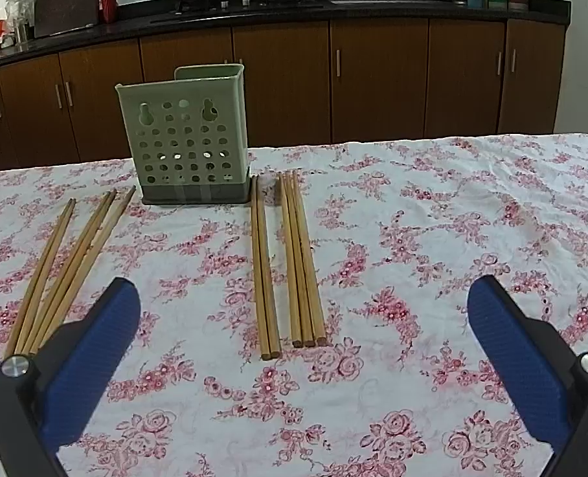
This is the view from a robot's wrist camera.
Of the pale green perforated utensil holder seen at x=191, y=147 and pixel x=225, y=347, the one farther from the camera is the pale green perforated utensil holder seen at x=191, y=147.
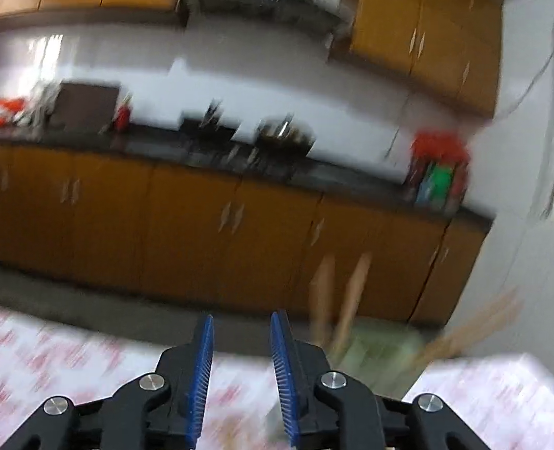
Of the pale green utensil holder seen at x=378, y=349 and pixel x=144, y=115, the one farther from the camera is pixel x=144, y=115.
